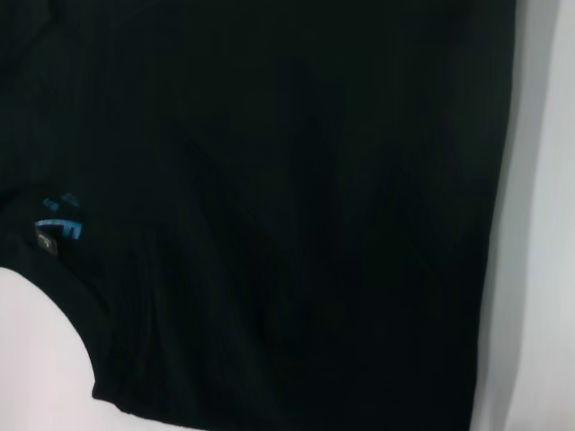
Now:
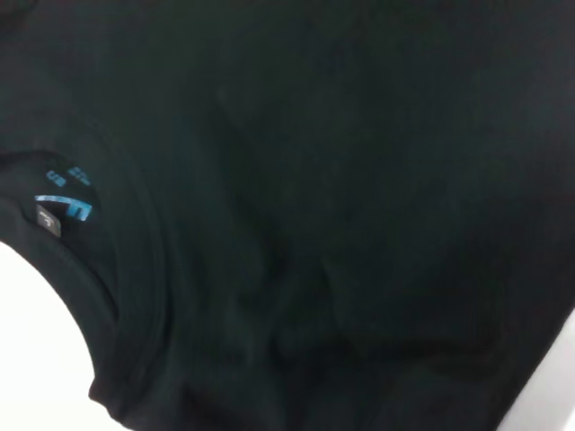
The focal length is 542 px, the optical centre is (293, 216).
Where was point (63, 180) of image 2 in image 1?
[57, 205]
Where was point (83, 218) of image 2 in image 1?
[76, 236]
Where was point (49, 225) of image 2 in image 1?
[48, 246]
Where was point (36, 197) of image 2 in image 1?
[35, 223]
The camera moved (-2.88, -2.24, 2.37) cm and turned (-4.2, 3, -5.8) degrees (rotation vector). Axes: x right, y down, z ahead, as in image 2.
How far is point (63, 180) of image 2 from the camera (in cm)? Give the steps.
Same point in image 1: (57, 205)
Lens distortion: small
Without the rotation = (57, 205) rotated by (4.2, -3, 5.8) degrees = (25, 138)
Shift in y = 138 − 180 = -42 px
Pixels from centre = 138 − 216 = -78 px
Depth = (focal length × move down − pixels from centre × move ahead) ÷ shift = (542 × (-2.24) − (-78) × 2.37) ÷ (-42) = (-1214.08 − (-184.86)) ÷ (-42) = -1029.22 ÷ (-42) = 24.5 cm
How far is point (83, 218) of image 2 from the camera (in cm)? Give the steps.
Same point in image 1: (76, 236)
Lens distortion: small
Without the rotation = (76, 236) rotated by (4.2, -3, 5.8) degrees = (43, 172)
Shift in y = 172 − 218 = -46 px
Pixels from centre = 172 − 216 = -44 px
Depth = (focal length × move down − pixels from centre × move ahead) ÷ shift = (542 × (-2.24) − (-44) × 2.37) ÷ (-46) = (-1214.08 − (-104.28)) ÷ (-46) = -1109.8 ÷ (-46) = 24.1 cm
